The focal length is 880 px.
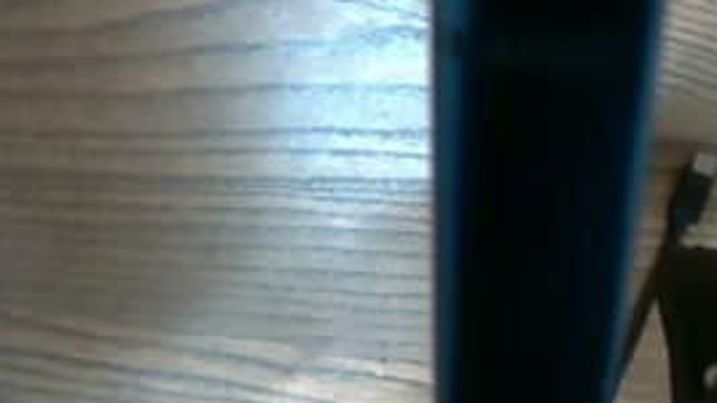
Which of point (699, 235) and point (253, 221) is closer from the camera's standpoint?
point (253, 221)

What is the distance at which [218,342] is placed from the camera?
0.306m

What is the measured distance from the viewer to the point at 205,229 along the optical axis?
30.0 centimetres

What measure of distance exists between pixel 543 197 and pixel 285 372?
0.903 feet

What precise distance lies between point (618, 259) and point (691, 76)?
305 mm

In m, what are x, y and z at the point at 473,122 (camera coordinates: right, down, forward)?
(0.006, -0.004, 0.044)

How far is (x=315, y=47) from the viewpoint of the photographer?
0.981ft

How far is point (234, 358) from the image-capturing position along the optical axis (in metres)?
0.308

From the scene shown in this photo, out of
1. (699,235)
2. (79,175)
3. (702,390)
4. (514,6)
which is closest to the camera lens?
(514,6)

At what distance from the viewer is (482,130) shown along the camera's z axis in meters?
0.044

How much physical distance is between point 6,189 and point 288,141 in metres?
0.089

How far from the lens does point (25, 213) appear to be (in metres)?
0.290

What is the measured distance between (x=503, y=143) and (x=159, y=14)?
0.856 ft

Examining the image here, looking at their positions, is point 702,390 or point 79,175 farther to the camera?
point 79,175

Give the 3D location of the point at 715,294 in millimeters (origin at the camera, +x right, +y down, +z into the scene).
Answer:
(107, 28, 251)

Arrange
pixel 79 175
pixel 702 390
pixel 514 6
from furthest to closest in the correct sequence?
pixel 79 175, pixel 702 390, pixel 514 6

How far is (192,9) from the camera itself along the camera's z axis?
0.955 ft

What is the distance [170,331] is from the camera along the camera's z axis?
0.993ft

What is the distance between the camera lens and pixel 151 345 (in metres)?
0.302

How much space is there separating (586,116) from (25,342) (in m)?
0.282

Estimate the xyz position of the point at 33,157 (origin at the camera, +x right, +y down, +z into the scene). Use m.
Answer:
(-0.101, -0.013, 0.288)

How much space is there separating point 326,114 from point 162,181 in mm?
58

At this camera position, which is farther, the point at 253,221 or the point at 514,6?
the point at 253,221
